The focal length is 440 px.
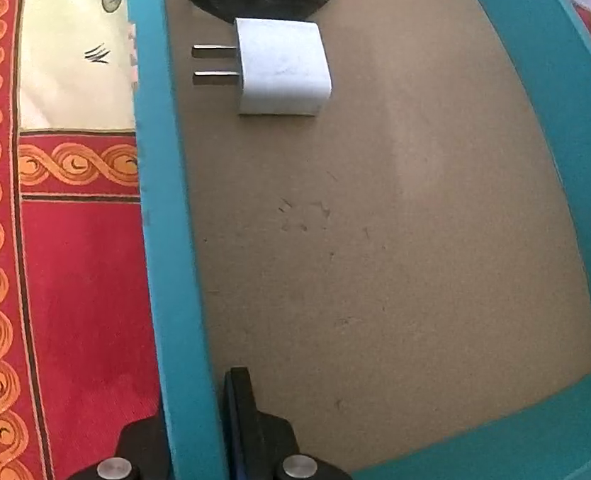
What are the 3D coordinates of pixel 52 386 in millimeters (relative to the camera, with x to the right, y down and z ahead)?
(-76, 47, 116)

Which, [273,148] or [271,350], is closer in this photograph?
[271,350]

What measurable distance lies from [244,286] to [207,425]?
0.065m

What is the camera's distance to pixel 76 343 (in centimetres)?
12.2

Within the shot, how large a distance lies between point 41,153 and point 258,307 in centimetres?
9.6

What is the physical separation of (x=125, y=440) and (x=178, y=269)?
0.129ft

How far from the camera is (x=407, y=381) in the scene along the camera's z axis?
14.3 cm

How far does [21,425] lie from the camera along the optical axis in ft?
0.361

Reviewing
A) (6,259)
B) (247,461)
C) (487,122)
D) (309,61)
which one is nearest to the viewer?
(247,461)

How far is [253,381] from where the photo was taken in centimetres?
13.2

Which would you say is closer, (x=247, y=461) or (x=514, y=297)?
(x=247, y=461)

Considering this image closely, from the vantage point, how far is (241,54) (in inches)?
5.51

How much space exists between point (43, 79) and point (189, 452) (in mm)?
151

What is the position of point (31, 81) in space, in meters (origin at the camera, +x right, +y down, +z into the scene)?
(-0.103, -0.067, 0.144)

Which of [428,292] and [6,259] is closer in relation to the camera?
[6,259]

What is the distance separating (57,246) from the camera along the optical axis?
12.9 centimetres

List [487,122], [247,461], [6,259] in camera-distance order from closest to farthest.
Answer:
[247,461] < [6,259] < [487,122]

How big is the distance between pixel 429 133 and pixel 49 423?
0.180 metres

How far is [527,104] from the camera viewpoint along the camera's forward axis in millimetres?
199

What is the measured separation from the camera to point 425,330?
0.150 m

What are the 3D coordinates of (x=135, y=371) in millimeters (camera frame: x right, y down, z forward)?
(-49, 41, 125)

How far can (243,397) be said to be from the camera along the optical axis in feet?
0.319

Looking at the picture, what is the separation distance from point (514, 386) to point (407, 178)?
0.306 feet
